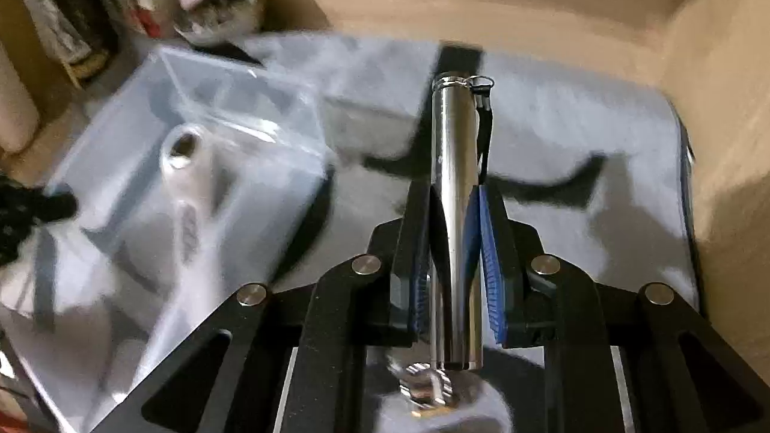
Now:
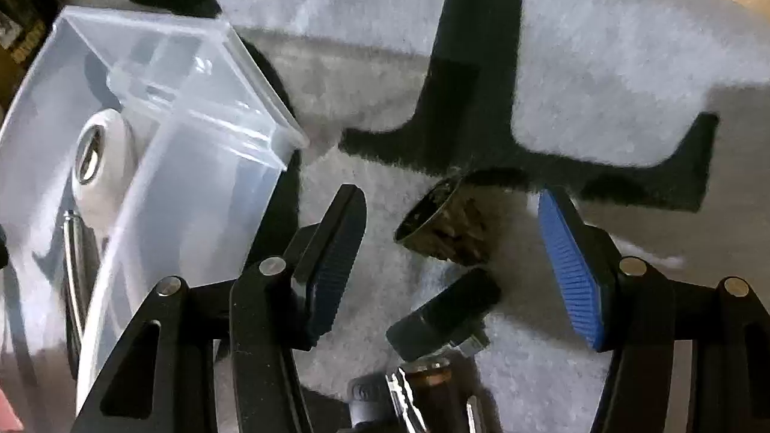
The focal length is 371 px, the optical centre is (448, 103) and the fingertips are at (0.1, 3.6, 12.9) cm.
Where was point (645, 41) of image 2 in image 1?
[554, 109]
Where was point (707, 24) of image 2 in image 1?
[600, 97]
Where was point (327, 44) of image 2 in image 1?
[350, 104]
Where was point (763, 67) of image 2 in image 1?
[639, 123]
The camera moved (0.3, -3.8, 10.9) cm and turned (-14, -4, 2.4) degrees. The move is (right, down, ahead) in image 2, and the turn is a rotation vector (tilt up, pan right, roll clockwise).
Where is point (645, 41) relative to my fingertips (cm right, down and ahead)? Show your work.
Match in image 1: (554, 109)
Lens distortion: too large to triangulate
Estimated depth ≈ 17.1 cm
Right of the camera ≈ 10.2 cm
Down from the camera ≈ -3.2 cm
Offset = (right, down, depth) − fingertips = (10.2, -3.2, 17.1) − (0.1, 3.6, 12.9) = (10.1, -6.8, 4.2) cm
Between the fingers? no
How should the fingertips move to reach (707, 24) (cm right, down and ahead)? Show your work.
Match in image 1: (600, 97)
Lens distortion: too large to triangulate
Estimated depth ≈ 16.1 cm
Right of the camera ≈ 14.0 cm
Down from the camera ≈ -4.3 cm
Offset = (right, down, depth) − fingertips = (14.0, -4.3, 16.1) − (0.1, 3.6, 12.9) = (13.9, -7.9, 3.2) cm
Between the fingers? no
